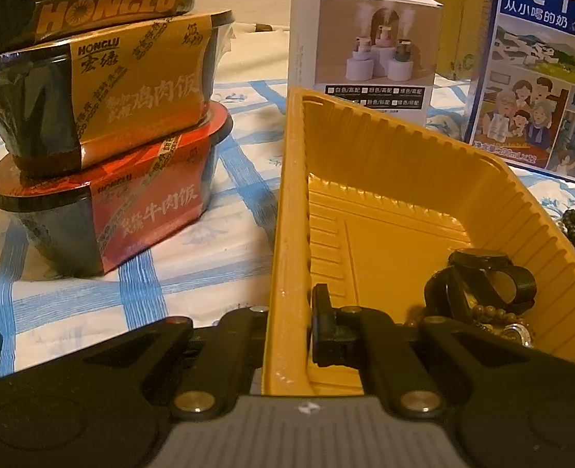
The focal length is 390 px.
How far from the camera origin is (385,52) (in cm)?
33.1

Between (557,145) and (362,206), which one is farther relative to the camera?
(557,145)

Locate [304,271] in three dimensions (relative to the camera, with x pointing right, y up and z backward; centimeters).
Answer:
(0.6, -1.3, -13.2)

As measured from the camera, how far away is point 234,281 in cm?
26.7

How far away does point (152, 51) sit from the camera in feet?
0.67

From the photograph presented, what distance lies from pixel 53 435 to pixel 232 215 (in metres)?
0.29

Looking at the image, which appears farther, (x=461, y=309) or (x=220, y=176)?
(x=220, y=176)

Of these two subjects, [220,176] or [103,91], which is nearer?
[103,91]

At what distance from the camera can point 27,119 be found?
17.8cm

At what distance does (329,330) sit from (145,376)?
51 mm

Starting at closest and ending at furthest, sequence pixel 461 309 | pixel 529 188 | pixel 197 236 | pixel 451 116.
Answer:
1. pixel 461 309
2. pixel 197 236
3. pixel 529 188
4. pixel 451 116

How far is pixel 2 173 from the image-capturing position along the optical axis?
0.22m

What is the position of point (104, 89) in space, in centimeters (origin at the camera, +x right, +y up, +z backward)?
(-10.9, 8.2, -19.7)

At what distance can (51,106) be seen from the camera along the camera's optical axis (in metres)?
0.18

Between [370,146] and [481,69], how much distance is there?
0.687 ft

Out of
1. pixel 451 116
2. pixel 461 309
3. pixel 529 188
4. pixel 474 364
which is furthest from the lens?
pixel 451 116

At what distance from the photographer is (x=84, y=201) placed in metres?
0.22

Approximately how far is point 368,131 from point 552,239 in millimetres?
167

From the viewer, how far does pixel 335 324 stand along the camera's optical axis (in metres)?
0.10

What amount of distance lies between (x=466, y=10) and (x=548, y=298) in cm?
71.3

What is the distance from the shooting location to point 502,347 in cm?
7.2

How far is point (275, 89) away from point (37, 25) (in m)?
0.49

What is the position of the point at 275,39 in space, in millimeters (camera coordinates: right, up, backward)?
(-36, 502, -910)
